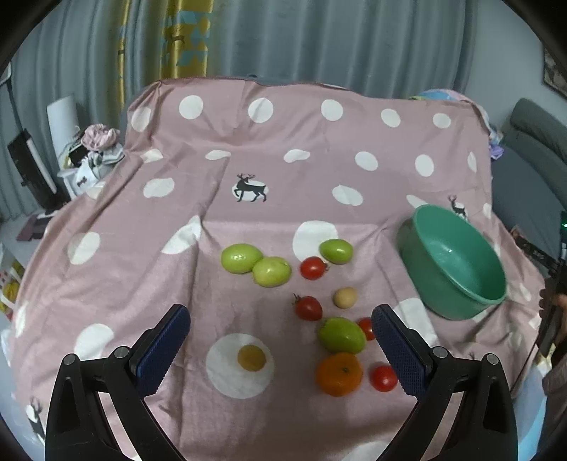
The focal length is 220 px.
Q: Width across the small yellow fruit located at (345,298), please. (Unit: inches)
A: 1.2
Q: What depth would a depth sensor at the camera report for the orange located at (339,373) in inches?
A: 6.3
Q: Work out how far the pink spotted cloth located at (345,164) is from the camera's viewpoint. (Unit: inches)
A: 20.6
